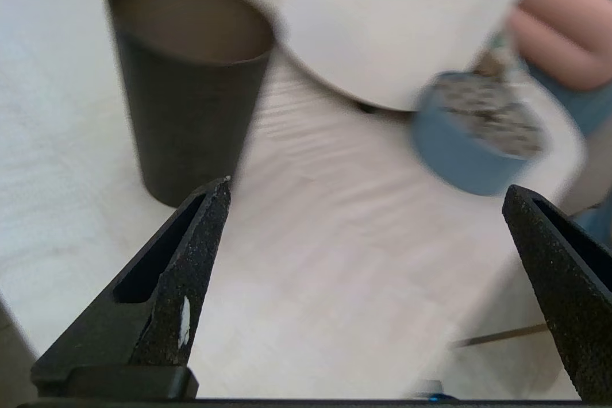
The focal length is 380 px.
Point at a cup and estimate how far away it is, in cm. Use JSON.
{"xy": [187, 103], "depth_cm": 17.9}
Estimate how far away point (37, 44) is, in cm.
29.6
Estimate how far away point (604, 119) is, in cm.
109.5
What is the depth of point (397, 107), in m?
0.359
